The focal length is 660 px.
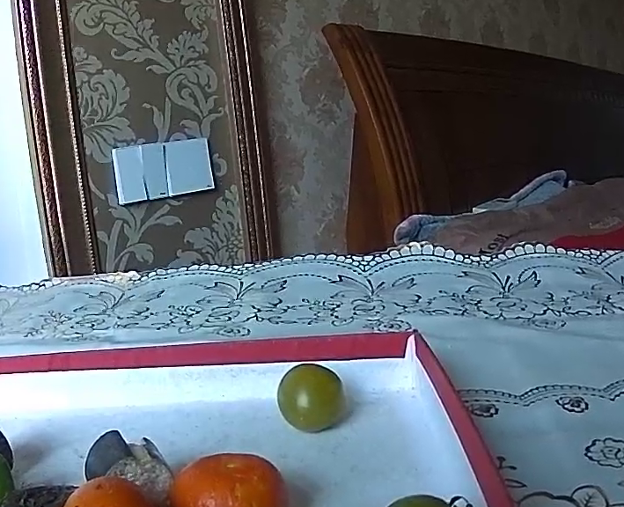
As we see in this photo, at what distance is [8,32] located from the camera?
2.901 feet

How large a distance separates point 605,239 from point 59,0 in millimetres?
1097

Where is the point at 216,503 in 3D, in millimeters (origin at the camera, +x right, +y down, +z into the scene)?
(-32, 87, 217)

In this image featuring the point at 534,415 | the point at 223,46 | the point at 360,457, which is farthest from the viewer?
the point at 223,46

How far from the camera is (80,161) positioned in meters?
0.936

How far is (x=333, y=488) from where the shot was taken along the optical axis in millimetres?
270

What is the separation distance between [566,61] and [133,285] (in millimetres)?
1774

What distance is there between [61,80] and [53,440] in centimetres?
71.8

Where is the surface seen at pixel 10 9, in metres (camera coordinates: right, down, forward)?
(-0.432, -0.387, 0.868)

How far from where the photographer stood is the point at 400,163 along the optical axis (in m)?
1.279

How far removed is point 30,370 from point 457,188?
116.2 centimetres

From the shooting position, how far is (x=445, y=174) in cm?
137.7

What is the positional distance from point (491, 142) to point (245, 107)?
673 millimetres

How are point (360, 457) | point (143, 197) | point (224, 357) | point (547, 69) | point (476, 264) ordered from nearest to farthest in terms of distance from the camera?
1. point (360, 457)
2. point (224, 357)
3. point (476, 264)
4. point (143, 197)
5. point (547, 69)

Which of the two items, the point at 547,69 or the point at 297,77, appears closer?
the point at 297,77

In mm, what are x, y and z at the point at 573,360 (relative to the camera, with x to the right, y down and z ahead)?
(171, 63, 399)

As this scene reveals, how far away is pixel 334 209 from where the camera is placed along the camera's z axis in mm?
1352

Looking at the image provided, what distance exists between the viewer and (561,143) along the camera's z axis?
178.4 centimetres

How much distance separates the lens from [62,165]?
0.912m

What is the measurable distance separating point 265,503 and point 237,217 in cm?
93.4

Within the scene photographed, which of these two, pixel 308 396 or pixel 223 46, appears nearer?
pixel 308 396

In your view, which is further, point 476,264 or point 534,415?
point 476,264

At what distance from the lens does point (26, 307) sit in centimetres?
60.3
